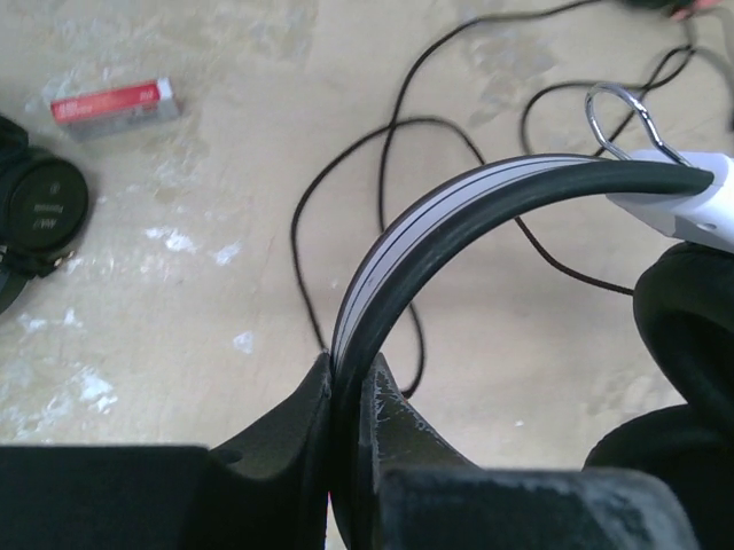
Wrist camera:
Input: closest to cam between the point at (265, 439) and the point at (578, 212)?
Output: point at (265, 439)
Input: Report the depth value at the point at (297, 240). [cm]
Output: 39.9
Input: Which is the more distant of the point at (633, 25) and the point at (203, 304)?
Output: point at (633, 25)
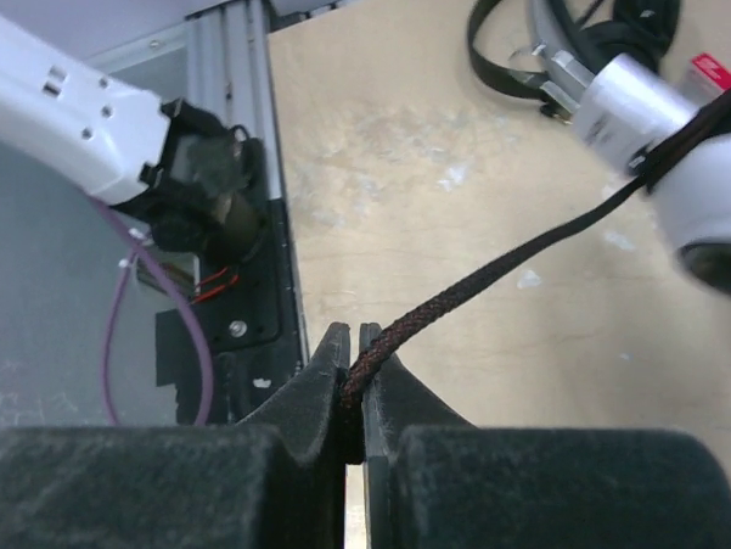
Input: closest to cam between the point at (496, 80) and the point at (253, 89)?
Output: point at (496, 80)
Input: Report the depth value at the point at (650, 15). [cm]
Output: 37.9
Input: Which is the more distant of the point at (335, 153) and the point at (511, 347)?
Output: point at (335, 153)
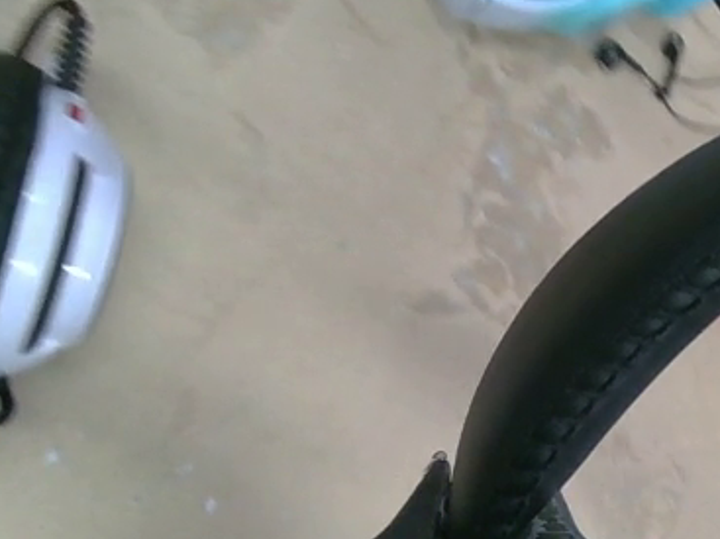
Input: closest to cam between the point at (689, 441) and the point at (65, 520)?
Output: point at (65, 520)
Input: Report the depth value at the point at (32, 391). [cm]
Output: 36.7
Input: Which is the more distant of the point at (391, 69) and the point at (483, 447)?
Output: point at (391, 69)
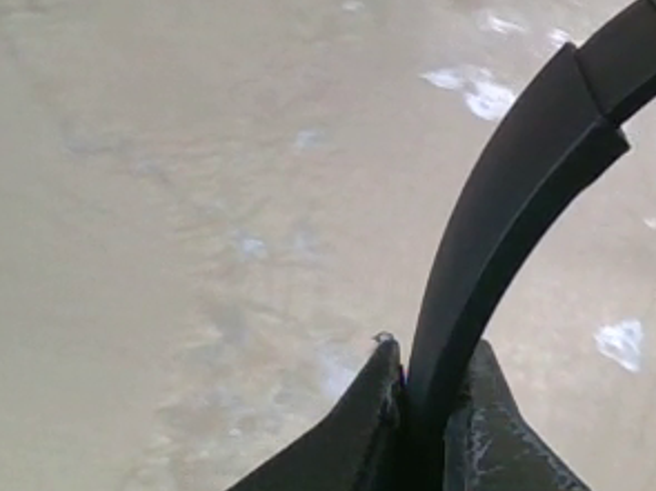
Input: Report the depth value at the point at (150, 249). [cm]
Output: 39.9
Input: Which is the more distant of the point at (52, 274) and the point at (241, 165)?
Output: point at (52, 274)
